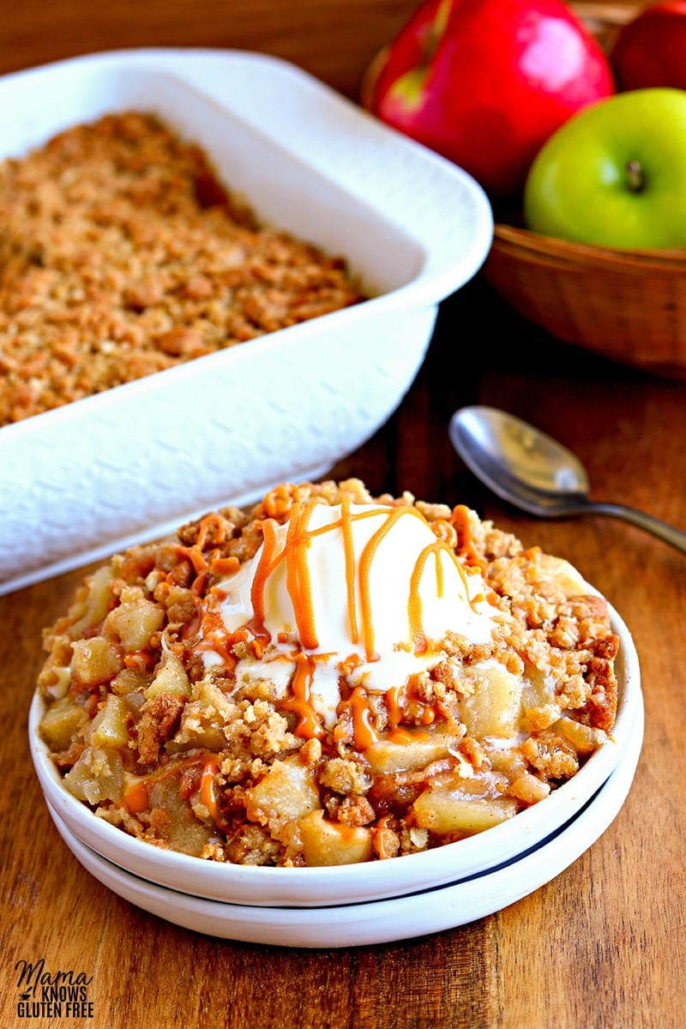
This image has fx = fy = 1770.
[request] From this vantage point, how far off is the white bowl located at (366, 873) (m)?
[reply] 0.438 meters
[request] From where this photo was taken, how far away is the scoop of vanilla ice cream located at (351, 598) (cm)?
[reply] 46.8 centimeters
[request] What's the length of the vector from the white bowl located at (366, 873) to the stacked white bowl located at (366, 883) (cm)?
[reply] 0.3 centimeters
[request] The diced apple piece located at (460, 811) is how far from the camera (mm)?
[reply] 448 millimeters
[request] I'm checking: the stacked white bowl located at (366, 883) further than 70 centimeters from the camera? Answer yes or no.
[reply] no
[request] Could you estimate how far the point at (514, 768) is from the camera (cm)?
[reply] 46.1 centimeters
